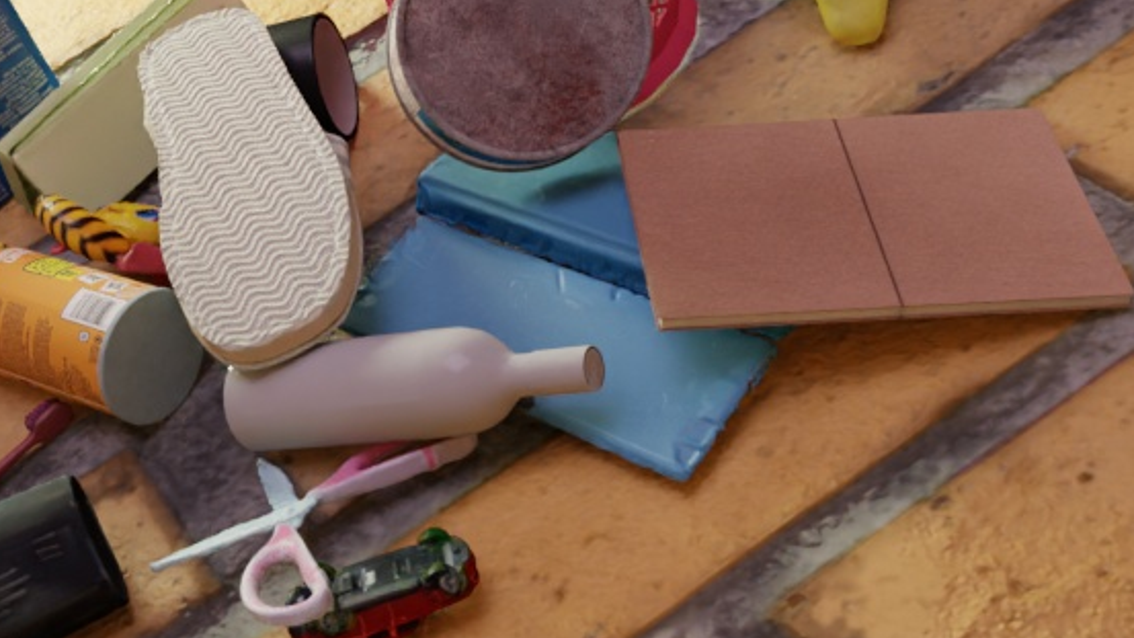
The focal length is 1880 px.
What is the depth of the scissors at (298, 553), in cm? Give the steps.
Opposite edges: (150, 568), (476, 437)
Physical size across the line of sight ≈ 16.6 cm
Size in the image = √((476 − 150)² + (568 − 437)²) = 351 px
Distance = focal length × physical size / size in the image = 1880 × 16.6 / 351 = 88.9 cm
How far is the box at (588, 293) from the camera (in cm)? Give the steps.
Opposite edges: (419, 180), (773, 354)
Physical size across the line of sight ≈ 19.7 cm
Size in the image = √((773 − 419)² + (354 − 180)²) = 394 px
Distance = focal length × physical size / size in the image = 1880 × 19.7 / 394 = 94.0 cm
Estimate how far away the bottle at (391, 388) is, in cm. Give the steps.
Opposite edges: (223, 408), (604, 367)
Physical size across the line of sight ≈ 18.5 cm
Size in the image = √((604 − 223)² + (408 − 367)²) = 383 px
Distance = focal length × physical size / size in the image = 1880 × 18.5 / 383 = 90.8 cm
